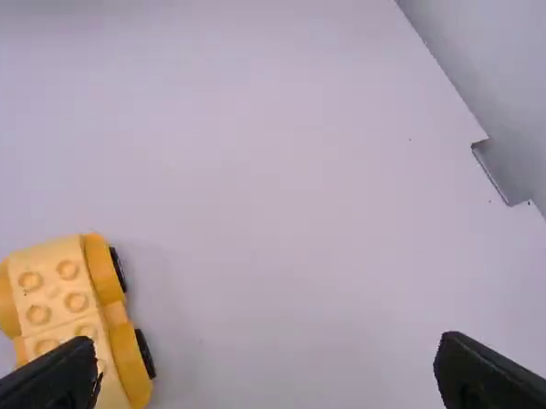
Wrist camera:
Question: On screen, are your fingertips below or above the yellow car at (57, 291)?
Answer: Below.

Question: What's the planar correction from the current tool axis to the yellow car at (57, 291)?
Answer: Left by 0.10 m and down by 0.03 m.

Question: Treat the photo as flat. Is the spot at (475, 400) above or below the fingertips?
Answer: Below.

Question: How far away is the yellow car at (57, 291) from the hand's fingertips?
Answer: ~0.12 m.

